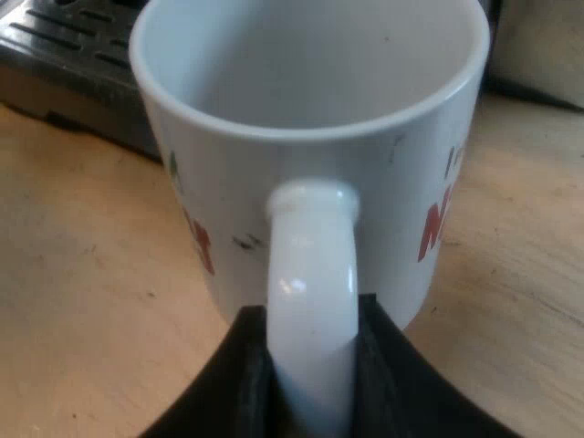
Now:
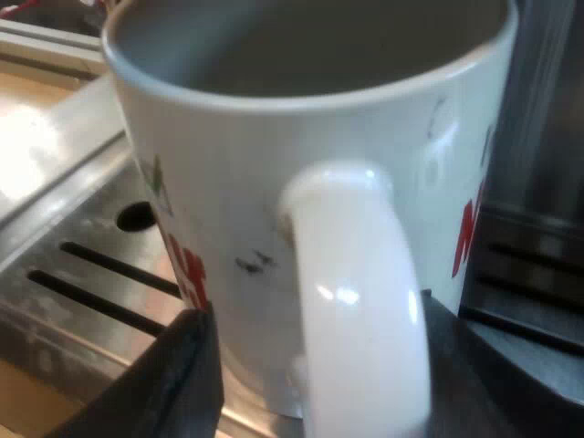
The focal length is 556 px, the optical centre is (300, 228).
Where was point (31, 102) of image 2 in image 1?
out of view
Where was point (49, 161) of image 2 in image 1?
out of view
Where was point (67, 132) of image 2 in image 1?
out of view
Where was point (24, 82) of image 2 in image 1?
out of view
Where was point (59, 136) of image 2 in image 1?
out of view
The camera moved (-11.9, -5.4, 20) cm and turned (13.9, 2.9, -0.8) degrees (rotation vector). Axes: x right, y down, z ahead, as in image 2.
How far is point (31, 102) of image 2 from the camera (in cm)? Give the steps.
In image 1: out of view, so can't triangulate
Estimated depth ≈ 40.0 cm
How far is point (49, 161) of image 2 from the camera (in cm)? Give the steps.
In image 1: out of view, so can't triangulate
Estimated depth ≈ 26.1 cm
